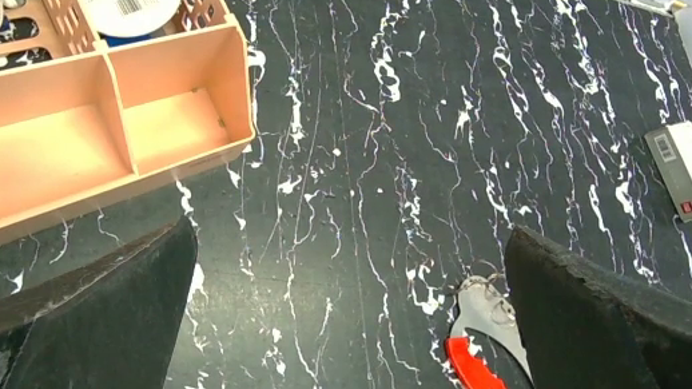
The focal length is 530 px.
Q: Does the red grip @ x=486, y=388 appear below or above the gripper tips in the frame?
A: In the frame, the red grip @ x=486, y=388 is below the gripper tips.
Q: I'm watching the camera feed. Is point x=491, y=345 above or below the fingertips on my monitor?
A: In the image, point x=491, y=345 is below the fingertips.
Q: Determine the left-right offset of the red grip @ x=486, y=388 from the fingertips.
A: 11 centimeters to the right, approximately.
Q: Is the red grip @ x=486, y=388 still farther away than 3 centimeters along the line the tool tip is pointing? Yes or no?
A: yes
